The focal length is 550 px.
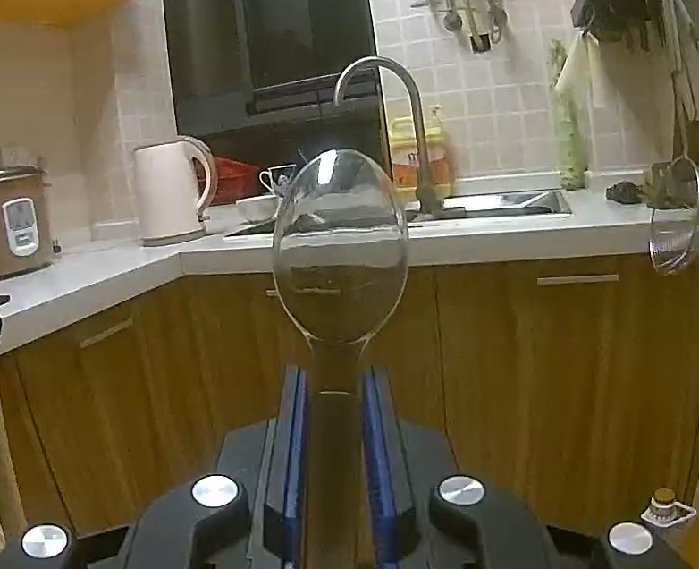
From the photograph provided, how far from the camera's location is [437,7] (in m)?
1.351

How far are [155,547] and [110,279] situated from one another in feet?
3.048

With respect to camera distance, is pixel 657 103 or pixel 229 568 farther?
pixel 657 103

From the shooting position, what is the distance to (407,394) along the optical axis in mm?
1038

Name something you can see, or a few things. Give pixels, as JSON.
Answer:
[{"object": "metal spoon", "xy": [340, 254]}]

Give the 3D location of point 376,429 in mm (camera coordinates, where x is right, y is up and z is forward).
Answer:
(5, -27, 99)

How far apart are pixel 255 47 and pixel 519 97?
832mm

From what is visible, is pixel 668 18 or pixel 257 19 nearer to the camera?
pixel 668 18

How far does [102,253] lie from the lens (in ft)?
4.047

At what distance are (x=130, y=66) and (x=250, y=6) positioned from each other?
0.428 metres

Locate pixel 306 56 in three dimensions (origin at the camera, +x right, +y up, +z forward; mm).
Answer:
(-130, 686, 1560)

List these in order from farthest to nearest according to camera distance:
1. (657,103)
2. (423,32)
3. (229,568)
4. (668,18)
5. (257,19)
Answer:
(257,19) → (423,32) → (657,103) → (668,18) → (229,568)

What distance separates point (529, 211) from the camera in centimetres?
108.6

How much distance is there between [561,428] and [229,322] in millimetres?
693

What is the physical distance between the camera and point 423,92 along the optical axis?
144.1cm

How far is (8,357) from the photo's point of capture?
70.2 centimetres

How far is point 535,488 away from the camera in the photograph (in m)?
1.012

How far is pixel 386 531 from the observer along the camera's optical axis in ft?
0.250
